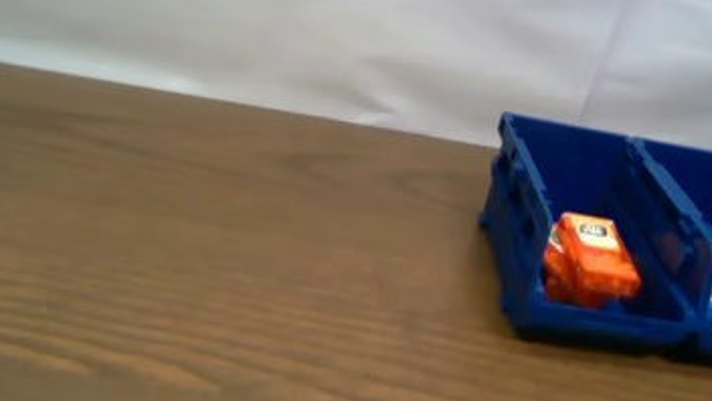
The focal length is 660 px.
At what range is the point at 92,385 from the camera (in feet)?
0.985

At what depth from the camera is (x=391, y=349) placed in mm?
358

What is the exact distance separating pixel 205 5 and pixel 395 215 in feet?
0.811

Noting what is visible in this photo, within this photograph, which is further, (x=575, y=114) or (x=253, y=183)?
(x=575, y=114)

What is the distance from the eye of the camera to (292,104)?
60.0cm

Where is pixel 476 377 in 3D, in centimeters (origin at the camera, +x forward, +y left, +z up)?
(35.0, -6.5, -9.6)

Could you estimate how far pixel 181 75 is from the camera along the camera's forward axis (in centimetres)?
59.2

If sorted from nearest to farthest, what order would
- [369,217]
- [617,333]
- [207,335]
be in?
[207,335] → [617,333] → [369,217]

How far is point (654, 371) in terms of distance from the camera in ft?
1.256

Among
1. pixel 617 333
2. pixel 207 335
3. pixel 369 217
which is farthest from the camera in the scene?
pixel 369 217

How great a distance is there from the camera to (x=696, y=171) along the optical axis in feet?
1.605

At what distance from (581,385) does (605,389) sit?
0.046 ft

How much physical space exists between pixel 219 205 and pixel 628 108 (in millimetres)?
373

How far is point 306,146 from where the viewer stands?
0.554 m

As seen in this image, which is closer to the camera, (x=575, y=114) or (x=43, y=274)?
(x=43, y=274)

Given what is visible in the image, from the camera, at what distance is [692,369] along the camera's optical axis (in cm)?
39.1

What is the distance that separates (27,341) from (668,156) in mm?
443

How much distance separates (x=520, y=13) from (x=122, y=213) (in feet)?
1.163

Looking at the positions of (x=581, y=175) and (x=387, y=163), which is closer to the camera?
(x=581, y=175)

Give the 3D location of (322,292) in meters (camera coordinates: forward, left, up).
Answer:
(0.391, 0.020, -0.055)

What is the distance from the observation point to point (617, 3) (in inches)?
21.45

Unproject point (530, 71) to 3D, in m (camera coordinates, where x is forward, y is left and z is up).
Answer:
(0.576, -0.152, 0.111)

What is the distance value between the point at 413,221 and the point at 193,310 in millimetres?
186
